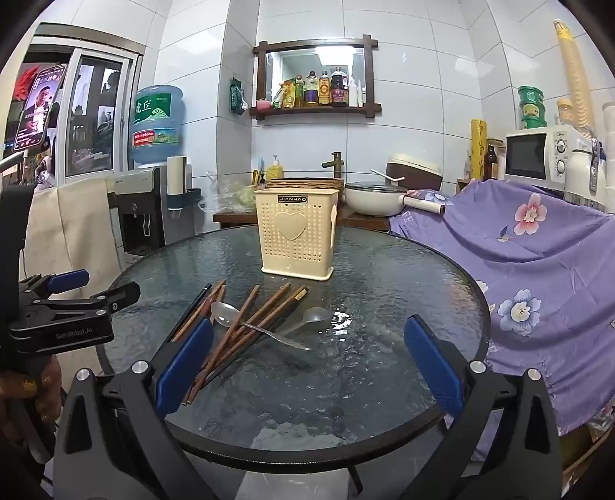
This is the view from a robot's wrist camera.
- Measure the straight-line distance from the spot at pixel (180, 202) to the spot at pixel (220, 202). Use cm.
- 19.7 centimeters
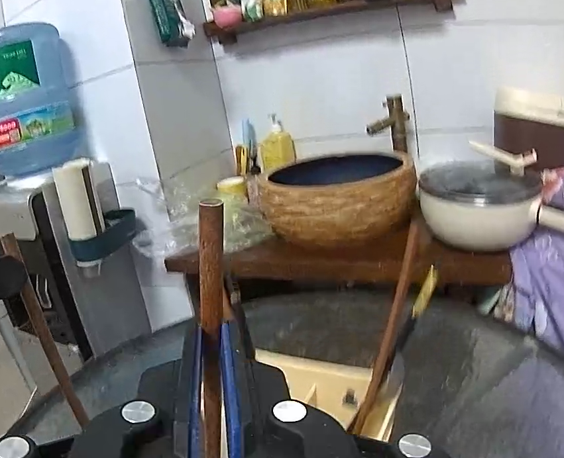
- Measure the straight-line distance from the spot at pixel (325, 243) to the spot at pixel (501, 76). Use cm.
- 70.3 centimeters
